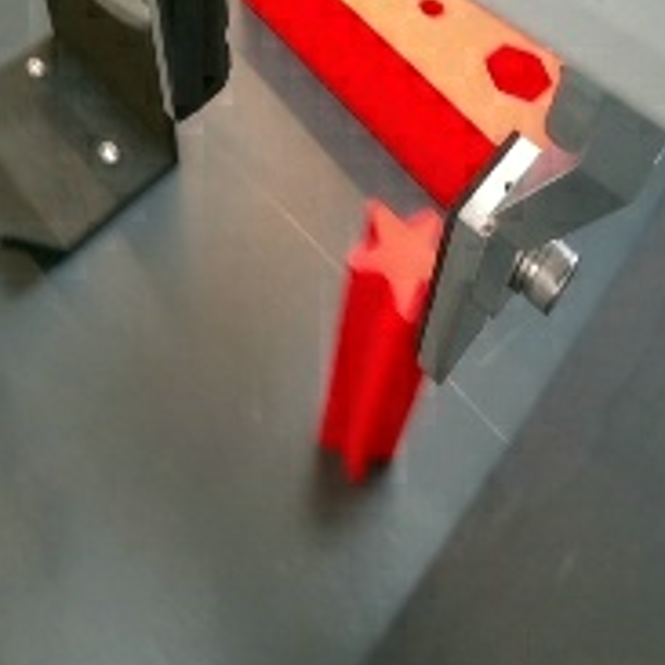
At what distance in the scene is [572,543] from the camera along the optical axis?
0.209m

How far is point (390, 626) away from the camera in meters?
0.225

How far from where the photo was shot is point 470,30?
0.316 metres

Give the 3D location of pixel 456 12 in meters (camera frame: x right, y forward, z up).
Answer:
(0.069, 0.322, 0.136)

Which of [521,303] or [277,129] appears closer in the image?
[521,303]

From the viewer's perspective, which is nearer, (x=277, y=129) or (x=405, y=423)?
(x=405, y=423)

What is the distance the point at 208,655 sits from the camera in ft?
0.715

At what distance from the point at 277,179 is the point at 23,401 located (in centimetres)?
16.1

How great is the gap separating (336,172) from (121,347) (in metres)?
0.143

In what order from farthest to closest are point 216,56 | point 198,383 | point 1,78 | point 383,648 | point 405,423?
point 1,78 > point 198,383 > point 405,423 > point 383,648 > point 216,56

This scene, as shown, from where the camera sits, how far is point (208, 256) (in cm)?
29.5

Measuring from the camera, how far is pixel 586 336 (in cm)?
28.9

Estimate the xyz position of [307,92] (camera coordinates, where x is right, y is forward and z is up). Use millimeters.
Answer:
(-16, 356, 114)

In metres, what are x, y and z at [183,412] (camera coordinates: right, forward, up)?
(-0.069, 0.257, -0.028)

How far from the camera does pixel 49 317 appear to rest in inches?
10.55

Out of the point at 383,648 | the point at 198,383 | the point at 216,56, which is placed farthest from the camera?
the point at 198,383

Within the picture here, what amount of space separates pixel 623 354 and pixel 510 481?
7.1 cm

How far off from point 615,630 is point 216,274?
0.204 m

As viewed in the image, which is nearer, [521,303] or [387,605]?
[387,605]

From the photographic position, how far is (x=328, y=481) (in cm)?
25.3

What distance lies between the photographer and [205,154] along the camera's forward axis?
1.065 ft

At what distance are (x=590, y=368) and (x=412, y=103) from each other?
0.446 ft

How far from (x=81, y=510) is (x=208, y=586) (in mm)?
60
